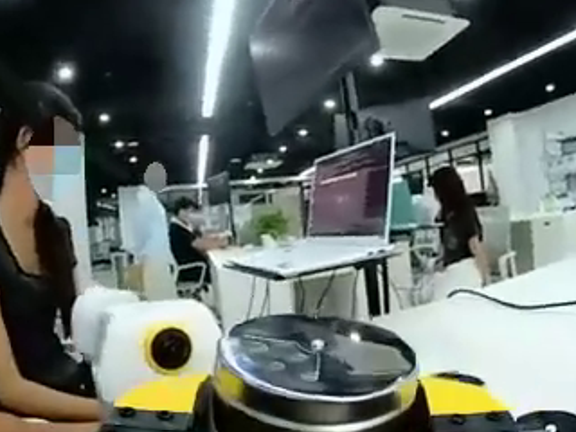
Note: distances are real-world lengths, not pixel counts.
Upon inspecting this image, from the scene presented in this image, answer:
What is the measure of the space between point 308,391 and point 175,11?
11.857 ft

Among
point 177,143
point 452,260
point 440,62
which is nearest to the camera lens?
point 452,260

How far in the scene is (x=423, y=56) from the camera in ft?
11.132

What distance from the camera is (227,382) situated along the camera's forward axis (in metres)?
0.089

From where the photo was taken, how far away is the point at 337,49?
72.2cm

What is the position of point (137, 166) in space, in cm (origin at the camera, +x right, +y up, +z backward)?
(-255.4, 82.5, -607.3)

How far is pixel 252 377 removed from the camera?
8.5 cm

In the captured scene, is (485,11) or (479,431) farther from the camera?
(485,11)

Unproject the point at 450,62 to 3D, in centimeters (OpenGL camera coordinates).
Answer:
(202.6, 193.7, -418.9)

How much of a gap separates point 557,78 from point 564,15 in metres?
1.680

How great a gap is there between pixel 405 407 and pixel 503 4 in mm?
4124

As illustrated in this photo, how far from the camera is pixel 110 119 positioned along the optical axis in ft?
17.090

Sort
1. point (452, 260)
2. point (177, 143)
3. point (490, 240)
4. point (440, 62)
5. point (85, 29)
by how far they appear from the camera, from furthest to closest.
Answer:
1. point (177, 143)
2. point (440, 62)
3. point (85, 29)
4. point (490, 240)
5. point (452, 260)

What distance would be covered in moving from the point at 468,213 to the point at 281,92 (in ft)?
5.494

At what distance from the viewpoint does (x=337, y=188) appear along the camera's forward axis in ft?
3.085

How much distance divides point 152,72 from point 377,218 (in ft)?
13.461

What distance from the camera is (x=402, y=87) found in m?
4.705

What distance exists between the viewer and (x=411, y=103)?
81.11 inches

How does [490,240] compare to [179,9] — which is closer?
[490,240]

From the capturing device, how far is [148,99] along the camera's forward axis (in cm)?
475.5

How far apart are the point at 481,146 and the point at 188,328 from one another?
600.8 cm

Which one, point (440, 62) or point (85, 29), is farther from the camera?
point (440, 62)

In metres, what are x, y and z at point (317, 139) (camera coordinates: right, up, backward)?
(0.420, 1.097, -5.375)
